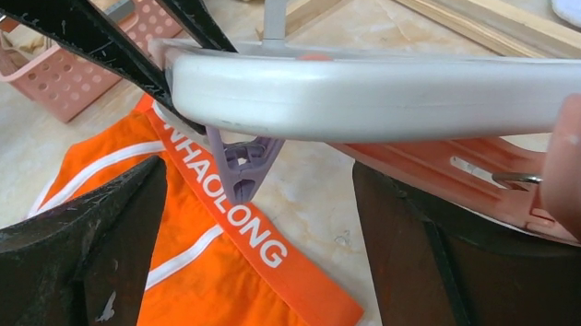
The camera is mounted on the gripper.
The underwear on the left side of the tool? Yes
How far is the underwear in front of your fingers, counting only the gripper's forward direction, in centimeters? About 0.5 cm
